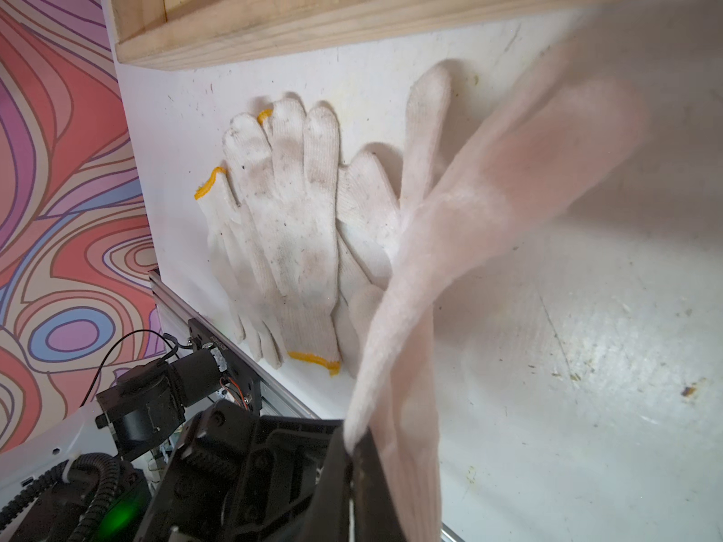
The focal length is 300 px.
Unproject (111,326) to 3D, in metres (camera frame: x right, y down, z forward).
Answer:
(-0.501, 0.105, 0.600)

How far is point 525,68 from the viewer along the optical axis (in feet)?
0.429

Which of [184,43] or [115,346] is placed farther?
[115,346]

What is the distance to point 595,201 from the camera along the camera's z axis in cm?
12.8

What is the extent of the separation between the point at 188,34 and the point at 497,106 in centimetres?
20.9

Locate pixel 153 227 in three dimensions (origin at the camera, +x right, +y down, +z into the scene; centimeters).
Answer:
(-36.9, -7.2, 53.2)

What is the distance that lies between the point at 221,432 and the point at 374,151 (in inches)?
6.79

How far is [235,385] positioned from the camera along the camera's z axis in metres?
0.427

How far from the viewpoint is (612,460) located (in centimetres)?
15.0

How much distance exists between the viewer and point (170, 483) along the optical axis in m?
0.144

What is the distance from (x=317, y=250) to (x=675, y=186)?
0.650 ft

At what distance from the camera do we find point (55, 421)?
56.9cm

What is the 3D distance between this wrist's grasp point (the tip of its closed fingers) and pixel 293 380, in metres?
0.263

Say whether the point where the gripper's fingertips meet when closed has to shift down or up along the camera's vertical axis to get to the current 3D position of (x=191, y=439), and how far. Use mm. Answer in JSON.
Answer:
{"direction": "down", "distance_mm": 32}

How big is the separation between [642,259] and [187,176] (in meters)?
0.435

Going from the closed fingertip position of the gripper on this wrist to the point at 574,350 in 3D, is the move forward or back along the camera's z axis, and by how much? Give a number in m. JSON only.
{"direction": "forward", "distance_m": 0.053}

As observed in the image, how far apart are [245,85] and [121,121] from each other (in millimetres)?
435

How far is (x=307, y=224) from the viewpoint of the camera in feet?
0.787

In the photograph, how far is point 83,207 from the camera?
0.524 meters

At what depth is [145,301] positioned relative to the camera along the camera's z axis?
0.636 metres

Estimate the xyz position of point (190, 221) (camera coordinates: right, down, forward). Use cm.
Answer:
(-23.7, -6.4, 41.6)

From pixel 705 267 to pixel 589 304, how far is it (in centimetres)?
3.8

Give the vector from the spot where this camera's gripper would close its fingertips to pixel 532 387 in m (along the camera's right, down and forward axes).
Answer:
(0.094, 0.008, 0.071)

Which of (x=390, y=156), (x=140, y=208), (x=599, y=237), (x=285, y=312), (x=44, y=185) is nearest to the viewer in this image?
(x=599, y=237)

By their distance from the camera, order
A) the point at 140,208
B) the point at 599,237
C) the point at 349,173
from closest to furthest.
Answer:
the point at 599,237 → the point at 349,173 → the point at 140,208

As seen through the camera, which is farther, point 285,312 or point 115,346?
point 115,346

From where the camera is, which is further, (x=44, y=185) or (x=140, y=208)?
(x=140, y=208)
